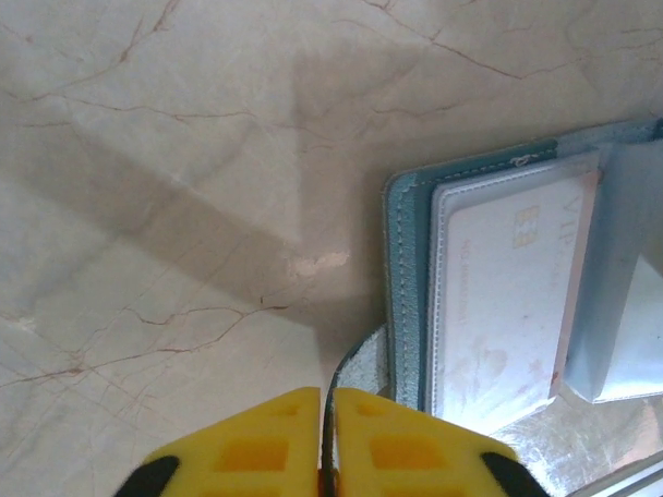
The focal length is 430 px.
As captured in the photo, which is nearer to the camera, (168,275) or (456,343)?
(168,275)

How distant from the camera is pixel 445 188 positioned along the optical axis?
100 millimetres

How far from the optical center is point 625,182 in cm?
12.4

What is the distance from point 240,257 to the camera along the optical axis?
0.342 feet

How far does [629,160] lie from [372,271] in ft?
0.262

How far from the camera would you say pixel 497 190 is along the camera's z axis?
105 millimetres

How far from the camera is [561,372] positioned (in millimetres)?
147

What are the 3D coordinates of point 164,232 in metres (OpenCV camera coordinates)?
(-0.037, -0.004, 0.095)

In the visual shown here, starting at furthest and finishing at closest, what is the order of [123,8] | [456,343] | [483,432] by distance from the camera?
[483,432], [456,343], [123,8]

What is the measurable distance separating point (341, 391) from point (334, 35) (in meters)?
0.076

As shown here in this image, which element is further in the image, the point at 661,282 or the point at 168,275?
the point at 661,282

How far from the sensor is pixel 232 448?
0.226 ft

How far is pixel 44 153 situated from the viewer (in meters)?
0.081

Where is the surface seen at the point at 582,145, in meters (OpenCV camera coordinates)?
(0.072, -0.030, 0.123)

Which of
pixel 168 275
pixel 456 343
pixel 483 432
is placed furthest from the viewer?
pixel 483 432

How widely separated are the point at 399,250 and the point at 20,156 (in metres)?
0.082

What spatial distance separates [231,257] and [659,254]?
0.123m

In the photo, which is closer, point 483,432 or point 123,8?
point 123,8

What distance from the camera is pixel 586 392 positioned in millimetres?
151

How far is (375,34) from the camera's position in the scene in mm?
97

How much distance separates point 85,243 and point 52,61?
0.036 m

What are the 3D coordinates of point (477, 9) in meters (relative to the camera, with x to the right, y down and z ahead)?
(0.035, -0.058, 0.104)

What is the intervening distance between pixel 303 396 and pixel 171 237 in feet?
0.150
